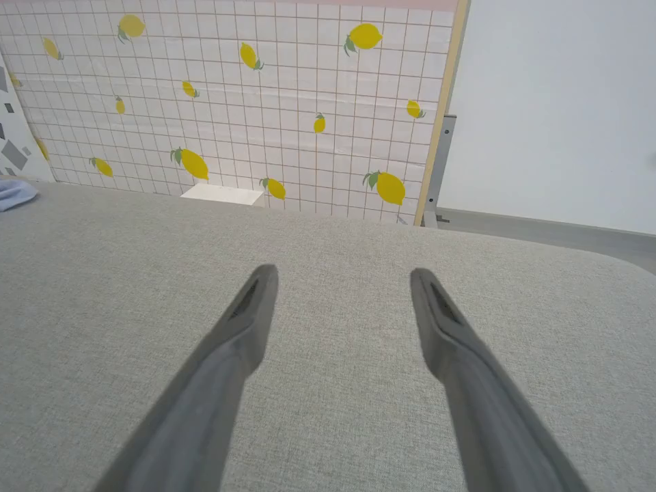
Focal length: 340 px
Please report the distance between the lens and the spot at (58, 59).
91.1 centimeters.
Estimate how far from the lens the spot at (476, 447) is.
6.3 centimeters.
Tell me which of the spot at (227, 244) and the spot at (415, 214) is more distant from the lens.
The spot at (415, 214).
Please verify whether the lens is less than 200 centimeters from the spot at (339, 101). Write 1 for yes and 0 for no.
1
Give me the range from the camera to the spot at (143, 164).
104.8 centimeters.
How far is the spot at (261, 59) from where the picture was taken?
80.9 centimeters.
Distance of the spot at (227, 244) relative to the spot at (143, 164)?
85.6 centimeters.
